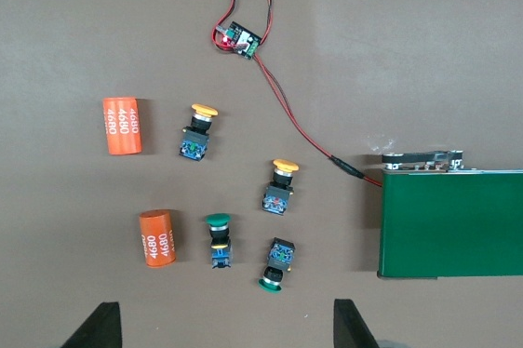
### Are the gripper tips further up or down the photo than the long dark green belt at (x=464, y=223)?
down

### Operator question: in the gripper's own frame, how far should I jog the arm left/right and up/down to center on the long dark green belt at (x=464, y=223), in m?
0.301m right and 0.037m down

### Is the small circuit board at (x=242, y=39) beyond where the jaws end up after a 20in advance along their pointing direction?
nope

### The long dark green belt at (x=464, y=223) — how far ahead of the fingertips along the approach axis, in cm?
32.5cm

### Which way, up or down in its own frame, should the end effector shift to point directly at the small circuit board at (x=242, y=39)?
up

